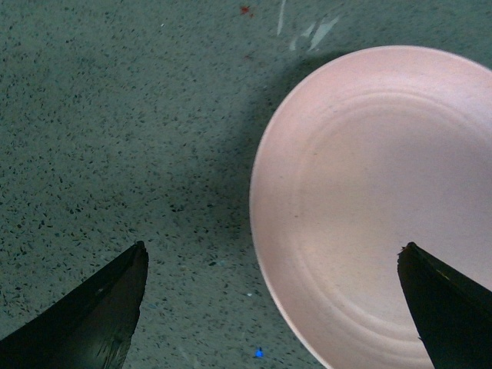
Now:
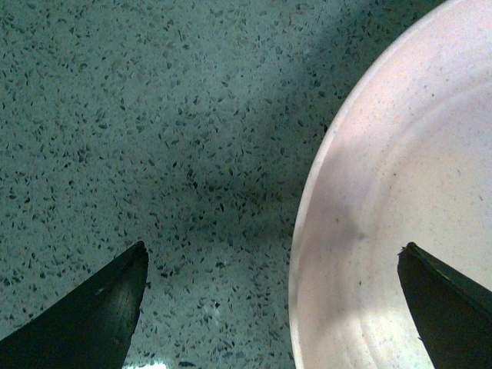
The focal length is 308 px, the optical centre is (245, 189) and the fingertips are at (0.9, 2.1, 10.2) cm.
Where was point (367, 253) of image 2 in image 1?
[300, 198]
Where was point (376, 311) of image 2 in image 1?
[306, 234]
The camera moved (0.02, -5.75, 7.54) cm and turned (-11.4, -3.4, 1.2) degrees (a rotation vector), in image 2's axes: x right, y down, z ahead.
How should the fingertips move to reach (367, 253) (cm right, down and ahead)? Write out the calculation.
Same point in image 1: (300, 198)
Lens distortion: small
With the camera's turn undone = (300, 198) rotated by (11.4, 3.4, -1.2) degrees = (320, 135)
Parallax in y = 135 - 253 = -118 px
Pixels from centre = 135 - 189 = -54 px
Depth = (focal length * move down - pixels from centre * move ahead) / parallax = (308 * (-5.75) - (-54) * 7.54) / (-118) = (-1771 - (-407.16)) / (-118) = -1363.84 / (-118) = 11.6 cm
Right of the camera = (x - centre x) * depth / focal length = (367 - 245) * 11.6 / 308 = 4.6 cm
Down from the camera = (y - centre y) * depth / focal length = (253 - 189) * 11.6 / 308 = 2.4 cm
Offset = (right, down, depth) - fingertips = (4.6, 2.4, 11.6) - (0.9, 2.1, 10.2) = (3.7, 0.3, 1.4) cm
Between the fingers? maybe
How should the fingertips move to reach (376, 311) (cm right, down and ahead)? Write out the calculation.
Same point in image 1: (306, 234)
Lens distortion: small
With the camera's turn undone = (306, 234) rotated by (11.4, 3.4, -1.2) degrees = (325, 171)
Parallax in y = 171 - 311 = -140 px
Pixels from centre = 171 - 189 = -18 px
Depth = (focal length * move down - pixels from centre * move ahead) / parallax = (308 * (-5.75) - (-18) * 7.54) / (-140) = (-1771 - (-135.72)) / (-140) = -1635.28 / (-140) = 11.7 cm
Right of the camera = (x - centre x) * depth / focal length = (376 - 245) * 11.7 / 308 = 5.0 cm
Down from the camera = (y - centre y) * depth / focal length = (311 - 189) * 11.7 / 308 = 4.6 cm
Offset = (right, down, depth) - fingertips = (5.0, 4.6, 11.7) - (0.9, 2.1, 10.2) = (4.1, 2.5, 1.5) cm
Between the fingers? no
